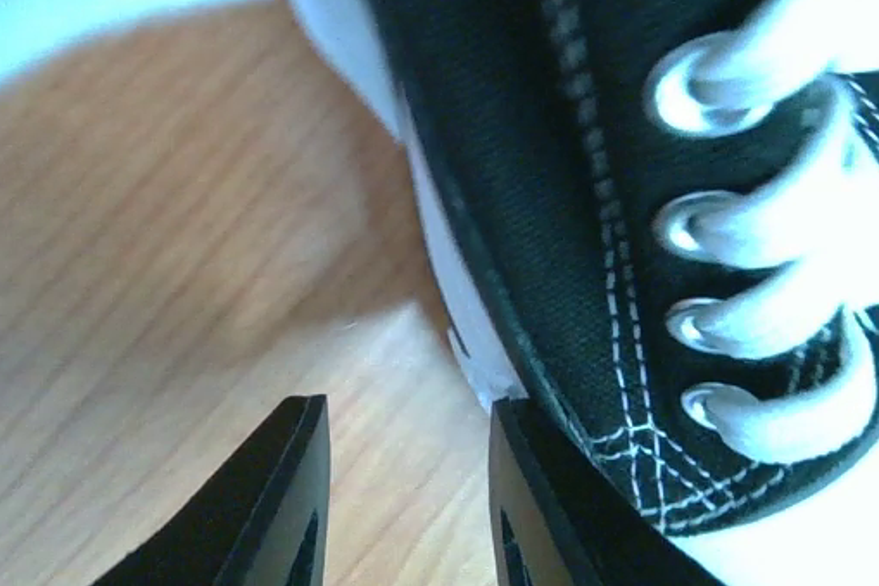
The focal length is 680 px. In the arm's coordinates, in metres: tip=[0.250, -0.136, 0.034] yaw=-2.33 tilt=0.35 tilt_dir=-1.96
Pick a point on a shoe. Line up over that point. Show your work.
Shoe: at (676, 127)
Where the gripper would land: (367, 357)
Error right in the picture ≈ 0.027 m
Error up in the picture ≈ 0.046 m
Picture right, in the arm's axes = (cos(yaw), sin(yaw)) = (cos(-2.33), sin(-2.33)) = (-0.688, -0.725)
Picture up, in the arm's axes = (-sin(yaw), cos(yaw)) = (0.725, -0.688)
Move = error right × picture right + error up × picture up = 0.027 × (-0.688, -0.725) + 0.046 × (0.725, -0.688) = (0.015, -0.051) m
Target = tip + move = (0.250, -0.136) + (0.015, -0.051) = (0.265, -0.187) m
Length of the move = √(0.015² + (-0.051)²) = 0.053 m
Already lined up (within 0.02 m)? 0.053 ≥ 0.02, so no
